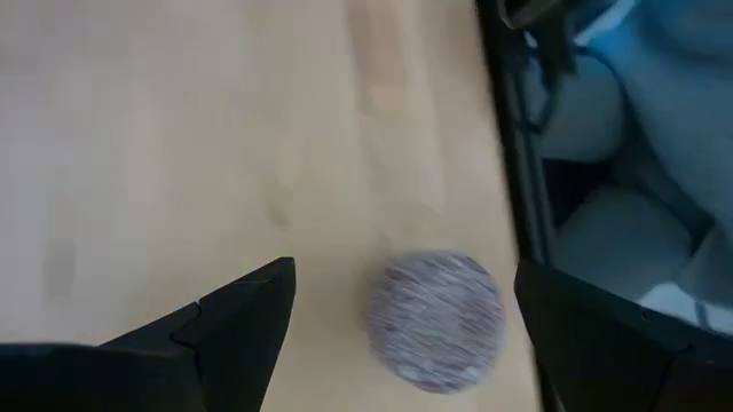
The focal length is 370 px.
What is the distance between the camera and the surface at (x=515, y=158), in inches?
About 9.6 in.
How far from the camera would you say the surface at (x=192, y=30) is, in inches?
About 7.0 in.
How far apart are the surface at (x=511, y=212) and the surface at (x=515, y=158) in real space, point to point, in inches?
About 1.4 in.
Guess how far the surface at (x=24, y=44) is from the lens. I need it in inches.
About 6.0 in.
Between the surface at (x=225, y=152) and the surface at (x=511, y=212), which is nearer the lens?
The surface at (x=225, y=152).
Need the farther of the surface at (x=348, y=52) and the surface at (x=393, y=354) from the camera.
The surface at (x=348, y=52).
